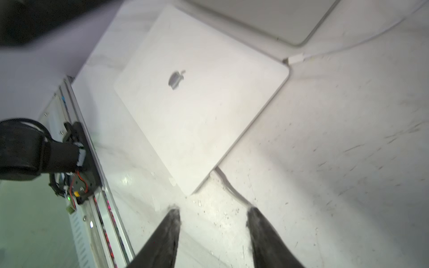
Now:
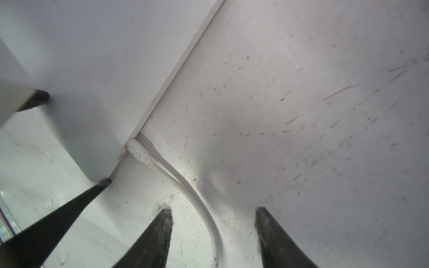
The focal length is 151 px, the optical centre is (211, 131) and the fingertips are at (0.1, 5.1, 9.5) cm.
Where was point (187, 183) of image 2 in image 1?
[248, 202]
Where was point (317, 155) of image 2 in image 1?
[342, 188]
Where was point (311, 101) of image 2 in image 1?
[334, 152]
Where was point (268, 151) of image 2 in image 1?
[307, 183]
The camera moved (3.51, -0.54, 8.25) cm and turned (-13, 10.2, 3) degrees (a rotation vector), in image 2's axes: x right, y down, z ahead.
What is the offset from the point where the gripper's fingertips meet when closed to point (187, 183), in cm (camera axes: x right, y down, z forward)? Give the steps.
In image 1: (248, 202)
Lens distortion: small
Without the rotation = (248, 202) rotated by (13, -10.2, -3) degrees = (221, 161)
Shift in x = 221 - 187 = 34 px
Pixels from centre = 221 - 211 = 10 px
Depth = (focal length * move right - pixels from centre * move ahead) / shift = (151 * 3.51 - 10 * 8.25) / 34 = (530.01 - 82.5) / 34 = 447.51 / 34 = 13.2 cm
Right of the camera: about -2.1 cm
Down from the camera: about 4.3 cm
From the fingertips = (right, down, depth) - fingertips = (-2.1, 4.3, 13.2) - (0.1, 5.1, 9.5) = (-2.2, -0.8, 3.7) cm
Between the fingers? no
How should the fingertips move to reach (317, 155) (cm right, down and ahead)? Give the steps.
In image 1: (342, 188)
Lens distortion: small
Without the rotation = (342, 188) rotated by (13, -10.2, -3) degrees = (298, 142)
Shift in x = 298 - 317 = -19 px
Pixels from centre = 298 - 211 = 87 px
Depth = (focal length * move right - pixels from centre * move ahead) / shift = (151 * 3.51 - 87 * 8.25) / (-19) = (530.01 - 717.75) / (-19) = -187.74 / (-19) = 9.9 cm
Right of the camera = (x - centre x) * depth / focal length = (317 - 211) * 9.9 / 151 = 6.9 cm
Down from the camera = (y - centre y) * depth / focal length = (155 - 131) * 9.9 / 151 = 1.6 cm
From the fingertips = (right, down, depth) - fingertips = (6.9, 1.6, 9.9) - (0.1, 5.1, 9.5) = (6.8, -3.5, 0.4) cm
Between the fingers? no
